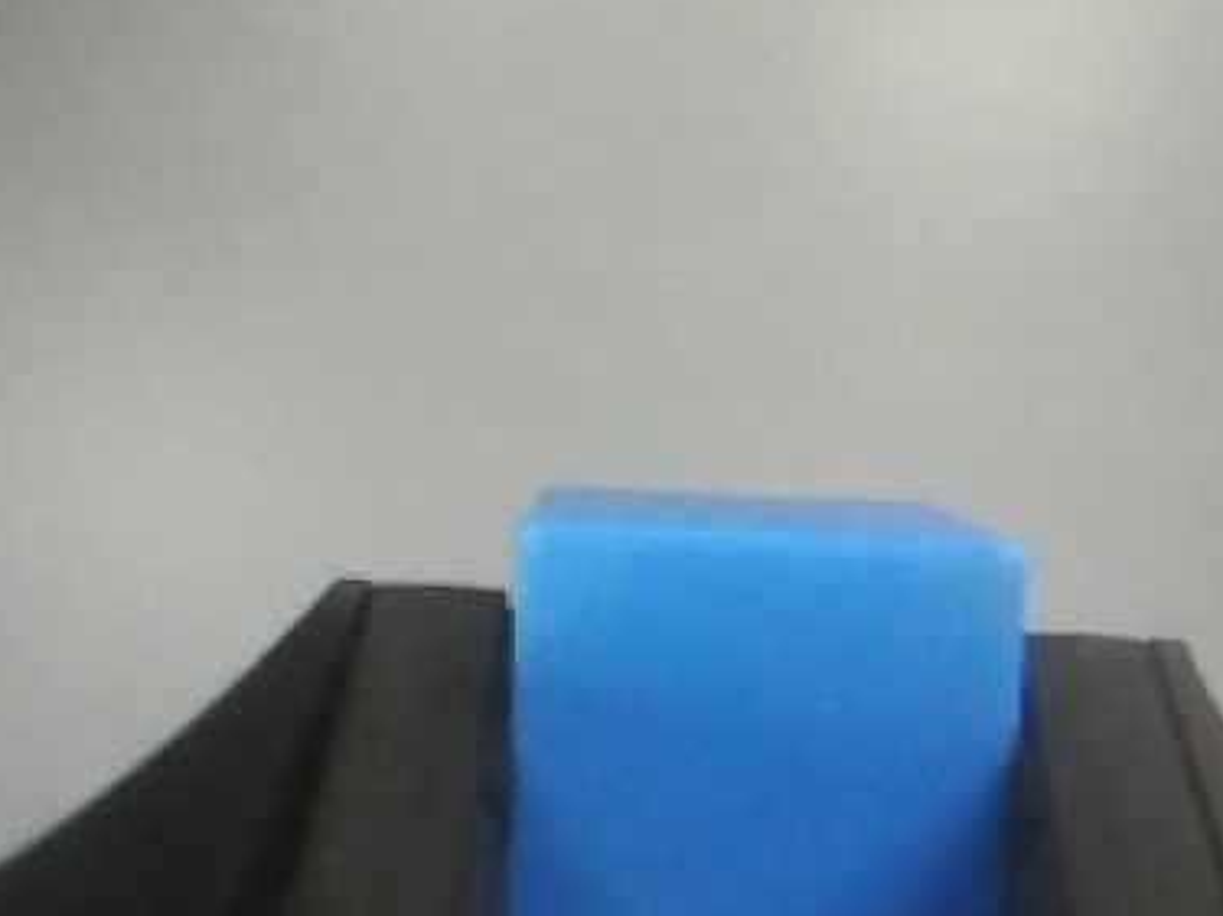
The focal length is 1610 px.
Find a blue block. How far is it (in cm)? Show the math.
Pixel: (774, 689)
Opposite edges: (520, 765), (1009, 773)
Span in the image = √((1009 - 520)² + (773 - 765)²) = 489 px
Physical span ≈ 3.5 cm
Distance = focal length × physical span / span in the image = 1610 × 3.5 / 489 = 11.5 cm
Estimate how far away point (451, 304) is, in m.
1.42
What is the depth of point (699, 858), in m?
0.12
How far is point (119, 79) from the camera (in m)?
1.55
